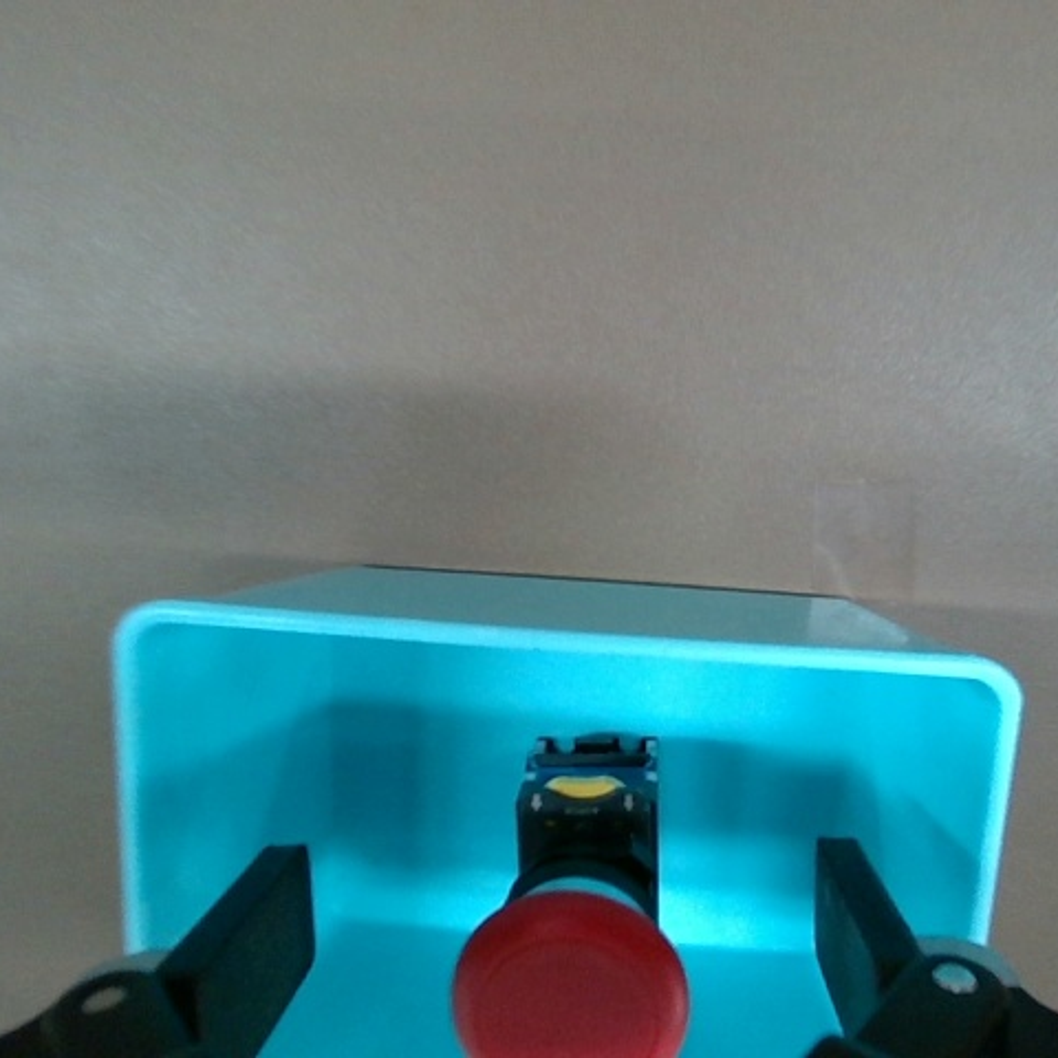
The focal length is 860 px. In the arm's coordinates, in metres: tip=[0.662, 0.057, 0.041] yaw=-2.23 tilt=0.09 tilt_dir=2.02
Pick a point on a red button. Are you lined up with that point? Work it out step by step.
Red button: pixel (567, 975)
Going straight down, the gripper lands at: (568, 861)
Offset right in the image ≈ 0.003 m
Offset up in the image ≈ -0.003 m
Image right, in the arm's axes = (cos(yaw), sin(yaw)) = (cos(-2.23), sin(-2.23)) = (-0.612, -0.790)
Image up, in the arm's axes = (-sin(yaw), cos(yaw)) = (0.790, -0.612)
Move = offset right * image right + offset up * image up = 0.003 * (-0.612, -0.790) + (-0.003) * (0.790, -0.612) = (-0.004, -0.001) m
Goal = tip + move = (0.662, 0.057) + (-0.004, -0.001) = (0.658, 0.056) m
Length of the move = sqrt((-0.004)^2 + (-0.001)^2) = 0.004 m
Lined up (within 0.02 m)? 0.004 < 0.02, so yes
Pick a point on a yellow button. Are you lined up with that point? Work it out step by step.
Yellow button: pixel (583, 787)
Going straight down, the gripper lands at: (568, 861)
Offset right in the image ≈ 0.003 m
Offset up in the image ≈ 0.014 m
Image right, in the arm's axes = (cos(yaw), sin(yaw)) = (cos(-2.23), sin(-2.23)) = (-0.612, -0.790)
Image up, in the arm's axes = (-sin(yaw), cos(yaw)) = (0.790, -0.612)
Move = offset right * image right + offset up * image up = 0.003 * (-0.612, -0.790) + 0.014 * (0.790, -0.612) = (0.009, -0.011) m
Goal = tip + move = (0.662, 0.057) + (0.009, -0.011) = (0.671, 0.046) m
Length of the move = sqrt(0.009^2 + (-0.011)^2) = 0.014 m
Lined up (within 0.02 m)? 0.014 < 0.02, so yes
